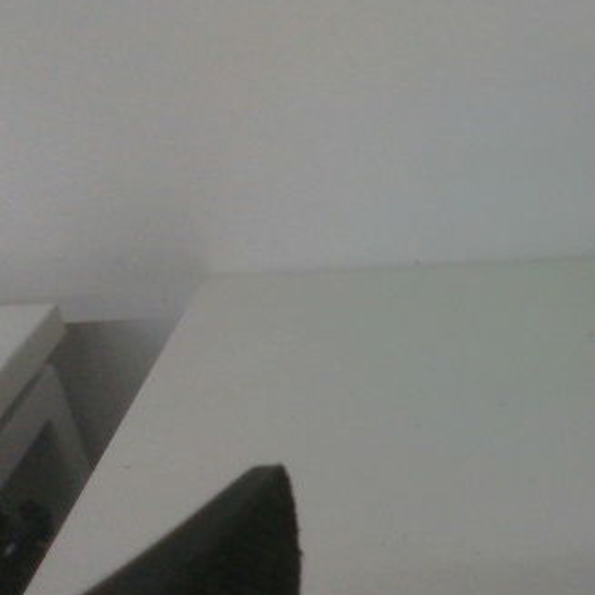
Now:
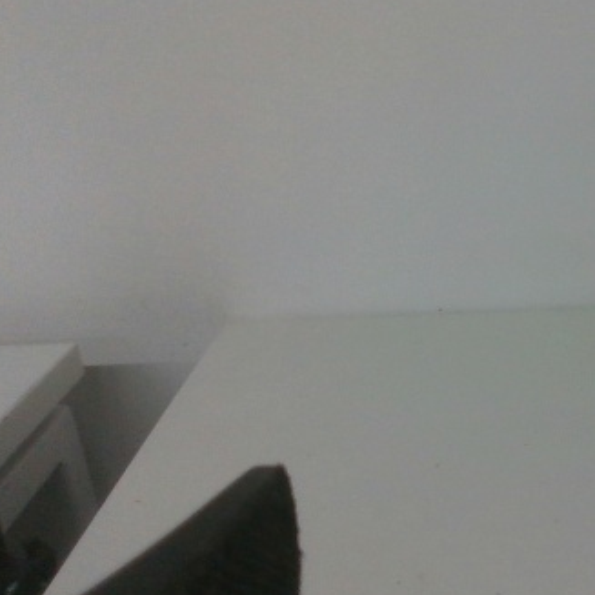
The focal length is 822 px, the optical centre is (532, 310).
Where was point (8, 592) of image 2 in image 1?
[6, 553]
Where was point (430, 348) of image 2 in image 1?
[409, 304]
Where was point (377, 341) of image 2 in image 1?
[356, 297]
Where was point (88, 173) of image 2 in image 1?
[56, 133]
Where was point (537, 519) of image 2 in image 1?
[515, 479]
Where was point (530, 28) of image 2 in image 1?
out of view
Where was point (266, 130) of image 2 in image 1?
[236, 86]
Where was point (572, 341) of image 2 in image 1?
[548, 295]
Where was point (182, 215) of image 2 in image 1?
[155, 173]
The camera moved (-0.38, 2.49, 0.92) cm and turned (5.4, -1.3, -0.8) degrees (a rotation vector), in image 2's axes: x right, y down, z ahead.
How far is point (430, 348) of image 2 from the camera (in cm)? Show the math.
Match in image 1: (409, 304)
Lens distortion: small
Without the rotation = (409, 304) rotated by (-5.4, 1.3, 0.8) degrees = (427, 380)
Shift in y = 380 - 348 = 32 px
Pixels from centre = 380 - 310 = 70 px
Depth = (focal length · move down - pixels from centre · move ahead) / shift = (822 · 2.49 - 70 · 0.92) / 32 = (2046.78 - 64.4) / 32 = 1982.38 / 32 = 61.9 cm
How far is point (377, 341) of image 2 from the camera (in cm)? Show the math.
Match in image 1: (356, 297)
Lens distortion: small
Without the rotation = (356, 297) rotated by (-5.4, 1.3, 0.8) degrees = (375, 372)
Shift in y = 372 - 341 = 31 px
Pixels from centre = 372 - 310 = 62 px
Depth = (focal length · move down - pixels from centre · move ahead) / shift = (822 · 2.49 - 62 · 0.92) / 31 = (2046.78 - 57.04) / 31 = 1989.74 / 31 = 64.2 cm
